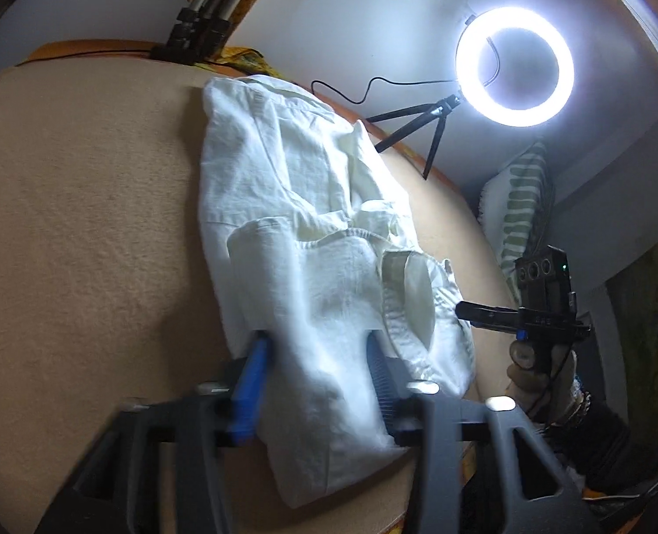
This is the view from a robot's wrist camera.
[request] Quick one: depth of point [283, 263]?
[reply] 12.6 cm
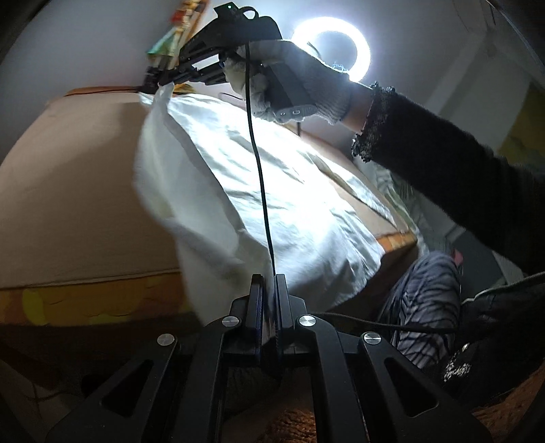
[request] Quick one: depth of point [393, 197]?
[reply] 82.9 cm
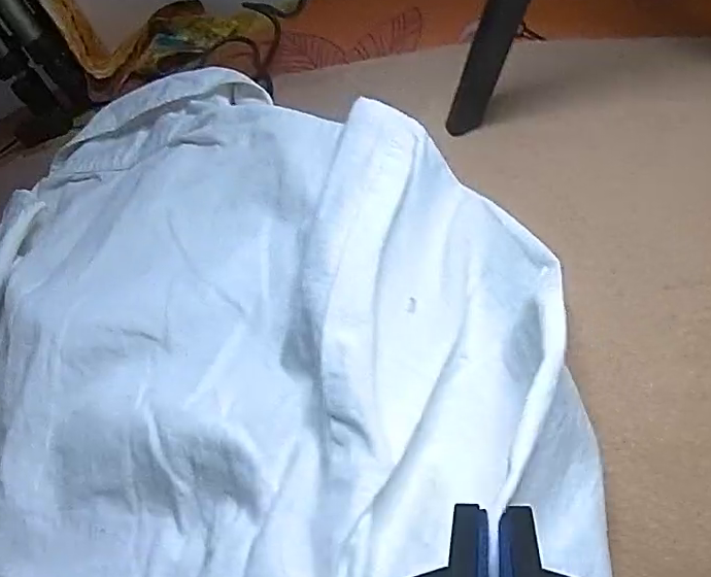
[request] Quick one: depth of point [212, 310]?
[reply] 23.6 cm
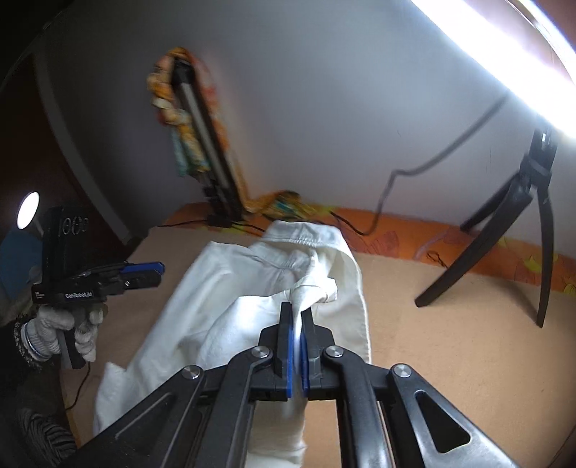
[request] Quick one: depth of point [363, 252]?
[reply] 26.4 cm
